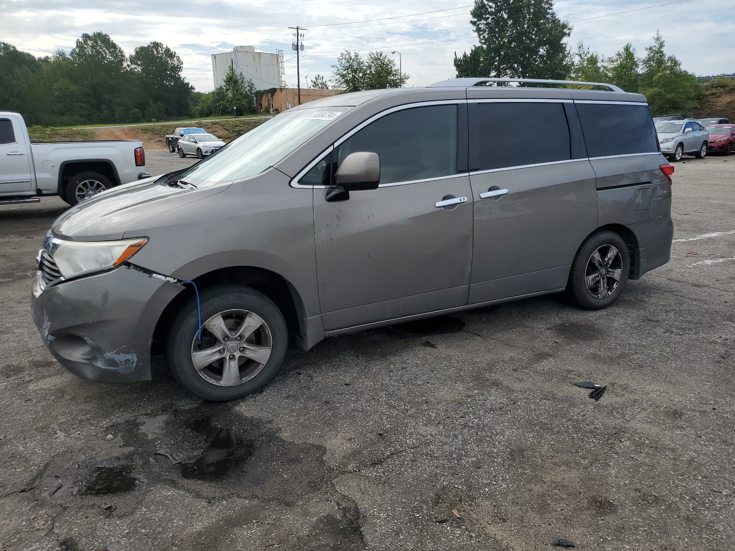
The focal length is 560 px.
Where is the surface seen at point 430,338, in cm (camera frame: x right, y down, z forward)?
(52, 52, 467)

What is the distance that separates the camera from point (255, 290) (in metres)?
3.62

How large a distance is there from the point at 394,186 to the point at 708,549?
2677 millimetres

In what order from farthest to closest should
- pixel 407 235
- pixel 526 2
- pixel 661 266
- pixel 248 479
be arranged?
pixel 526 2
pixel 661 266
pixel 407 235
pixel 248 479

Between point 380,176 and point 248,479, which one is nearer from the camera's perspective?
point 248,479

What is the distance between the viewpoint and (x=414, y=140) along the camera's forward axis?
408 cm

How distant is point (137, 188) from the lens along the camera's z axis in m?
4.23

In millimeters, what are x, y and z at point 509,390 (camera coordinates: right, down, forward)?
(942, 762, 3734)

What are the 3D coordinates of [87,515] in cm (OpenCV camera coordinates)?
(-127, 109, 256)

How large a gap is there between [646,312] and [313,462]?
3764mm

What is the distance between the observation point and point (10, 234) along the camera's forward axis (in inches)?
367

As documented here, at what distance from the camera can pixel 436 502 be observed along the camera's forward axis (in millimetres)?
2637

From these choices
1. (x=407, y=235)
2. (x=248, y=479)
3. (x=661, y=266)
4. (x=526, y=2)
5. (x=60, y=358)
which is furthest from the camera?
(x=526, y=2)

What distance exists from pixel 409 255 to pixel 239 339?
4.29 feet

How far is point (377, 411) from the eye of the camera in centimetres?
349

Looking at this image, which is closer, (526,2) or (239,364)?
(239,364)

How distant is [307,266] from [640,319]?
3216 mm

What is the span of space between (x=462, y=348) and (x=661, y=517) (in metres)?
2.08

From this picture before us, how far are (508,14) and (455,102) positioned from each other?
7928 centimetres

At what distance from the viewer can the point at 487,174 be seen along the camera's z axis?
4344 mm

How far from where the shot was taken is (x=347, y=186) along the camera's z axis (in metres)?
3.65

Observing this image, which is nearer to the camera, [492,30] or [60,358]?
[60,358]

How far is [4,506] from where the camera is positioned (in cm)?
262
